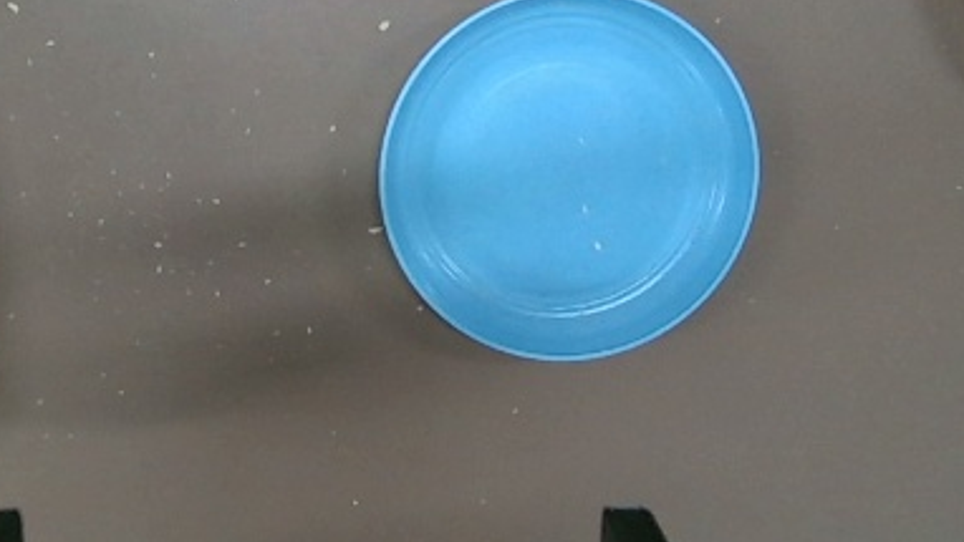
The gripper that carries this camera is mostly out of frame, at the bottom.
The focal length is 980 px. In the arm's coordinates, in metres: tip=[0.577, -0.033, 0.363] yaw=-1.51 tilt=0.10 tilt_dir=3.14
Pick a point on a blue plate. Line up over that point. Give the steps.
Blue plate: pixel (566, 160)
Going straight down, the gripper lands at: (362, 147)
Error right in the image ≈ 0.110 m
Error up in the image ≈ -0.008 m
Image right, in the arm's axes = (cos(yaw), sin(yaw)) = (cos(-1.51), sin(-1.51)) = (0.061, -0.998)
Image up, in the arm's axes = (-sin(yaw), cos(yaw)) = (0.998, 0.061)
Move = error right · image right + error up · image up = 0.110 · (0.061, -0.998) + (-0.008) · (0.998, 0.061) = (-0.001, -0.110) m
New position = tip + move = (0.577, -0.033) + (-0.001, -0.110) = (0.576, -0.143) m
Length of the move = √((-0.001)² + (-0.110)²) = 0.110 m
Already lined up (within 0.02 m)? 0.110 ≥ 0.02, so no
